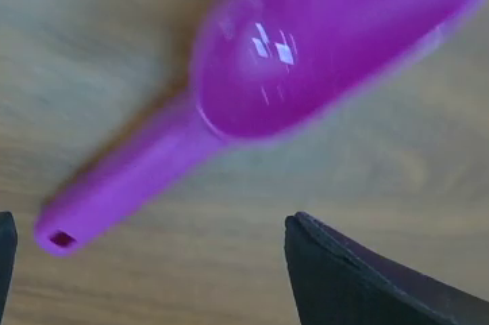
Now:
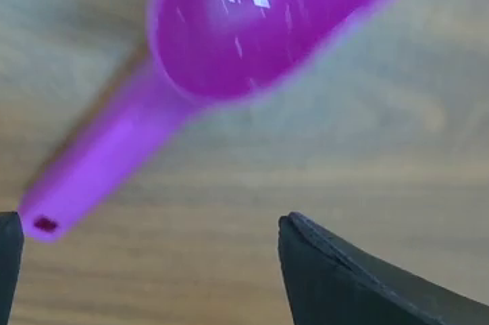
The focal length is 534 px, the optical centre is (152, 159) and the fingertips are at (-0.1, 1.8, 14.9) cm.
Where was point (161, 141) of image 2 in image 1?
[186, 170]
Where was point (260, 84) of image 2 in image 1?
[278, 129]
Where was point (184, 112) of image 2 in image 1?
[211, 146]
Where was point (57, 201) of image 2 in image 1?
[77, 218]
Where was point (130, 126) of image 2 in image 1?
[165, 152]
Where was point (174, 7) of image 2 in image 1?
[214, 54]
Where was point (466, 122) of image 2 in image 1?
[443, 181]
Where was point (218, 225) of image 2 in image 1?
[216, 255]
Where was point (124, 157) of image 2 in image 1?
[150, 181]
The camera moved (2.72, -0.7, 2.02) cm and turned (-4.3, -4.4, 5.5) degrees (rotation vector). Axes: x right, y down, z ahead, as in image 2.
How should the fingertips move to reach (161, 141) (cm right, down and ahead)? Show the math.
Same point in image 1: (186, 170)
Lens distortion: small
Without the rotation = (186, 170) rotated by (4.3, 4.4, -5.5) degrees = (226, 125)
Shift in x = 226 - 161 = 65 px
Pixels from centre = 226 - 152 = 74 px
Depth = (focal length * move right - pixels from centre * move ahead) / shift = (534 * 2.72 - 74 * 2.02) / 65 = (1452.48 - 149.48) / 65 = 1303 / 65 = 20.0 cm
Right of the camera = (x - centre x) * depth / focal length = (161 - 152) * 20.0 / 534 = 0.3 cm
Down from the camera = (y - centre y) * depth / focal length = (141 - 159) * 20.0 / 534 = -0.7 cm
Offset = (right, down, depth) - fingertips = (0.3, -0.7, 20.0) - (-0.1, 1.8, 14.9) = (0.4, -2.5, 5.1) cm
Between the fingers? no
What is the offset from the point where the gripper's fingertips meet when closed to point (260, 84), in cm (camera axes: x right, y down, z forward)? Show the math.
Same point in image 1: (278, 129)
Lens distortion: small
Without the rotation = (278, 129) rotated by (4.3, 4.4, -5.5) degrees = (318, 73)
Shift in x = 318 - 260 = 58 px
Pixels from centre = 318 - 152 = 166 px
Depth = (focal length * move right - pixels from centre * move ahead) / shift = (534 * 2.72 - 166 * 2.02) / 58 = (1452.48 - 335.32) / 58 = 1117.16 / 58 = 19.3 cm
Right of the camera = (x - centre x) * depth / focal length = (260 - 152) * 19.3 / 534 = 3.9 cm
Down from the camera = (y - centre y) * depth / focal length = (84 - 159) * 19.3 / 534 = -2.7 cm
Offset = (right, down, depth) - fingertips = (3.9, -2.7, 19.3) - (-0.1, 1.8, 14.9) = (4.0, -4.5, 4.4) cm
Between the fingers? no
